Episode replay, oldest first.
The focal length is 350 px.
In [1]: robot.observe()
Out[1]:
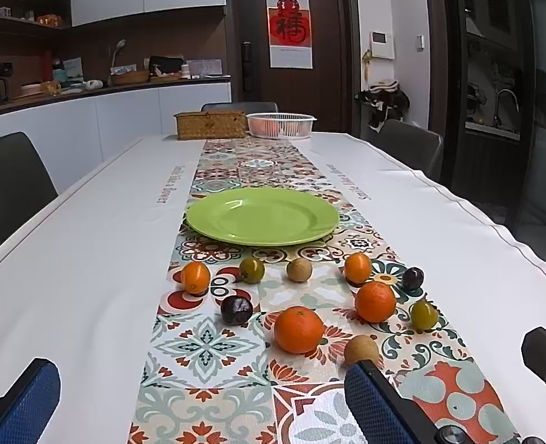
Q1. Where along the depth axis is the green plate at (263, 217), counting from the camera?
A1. 0.53 metres

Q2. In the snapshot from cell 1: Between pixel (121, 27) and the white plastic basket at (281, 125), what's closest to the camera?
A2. The white plastic basket at (281, 125)

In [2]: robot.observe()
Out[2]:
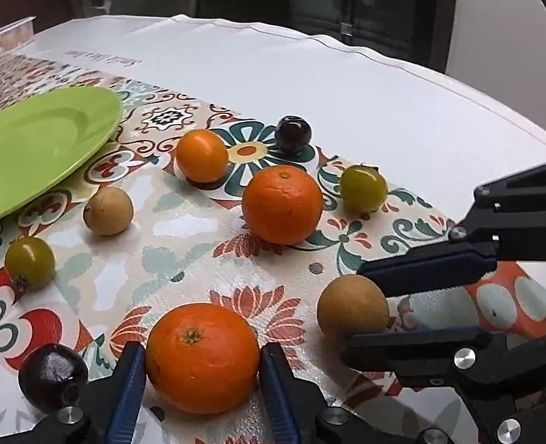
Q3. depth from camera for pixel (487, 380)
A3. 0.08 metres

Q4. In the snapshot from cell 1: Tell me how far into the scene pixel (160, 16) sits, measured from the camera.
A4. 1.95 metres

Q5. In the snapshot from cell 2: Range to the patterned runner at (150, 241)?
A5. 0.18 metres

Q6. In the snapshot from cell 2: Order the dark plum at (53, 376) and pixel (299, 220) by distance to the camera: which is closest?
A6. The dark plum at (53, 376)

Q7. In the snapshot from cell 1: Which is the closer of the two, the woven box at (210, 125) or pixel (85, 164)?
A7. The woven box at (210, 125)

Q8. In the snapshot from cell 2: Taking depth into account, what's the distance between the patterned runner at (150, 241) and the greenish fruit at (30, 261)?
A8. 0.07 metres

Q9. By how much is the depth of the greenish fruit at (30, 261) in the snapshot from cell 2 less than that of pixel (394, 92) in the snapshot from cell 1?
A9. 2.14 metres

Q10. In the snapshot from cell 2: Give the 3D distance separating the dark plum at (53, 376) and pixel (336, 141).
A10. 0.23 metres

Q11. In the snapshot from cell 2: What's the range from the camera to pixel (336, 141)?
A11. 0.26 metres

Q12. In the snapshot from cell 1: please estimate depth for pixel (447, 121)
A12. 2.01 metres

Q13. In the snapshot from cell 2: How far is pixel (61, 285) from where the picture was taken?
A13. 0.15 metres

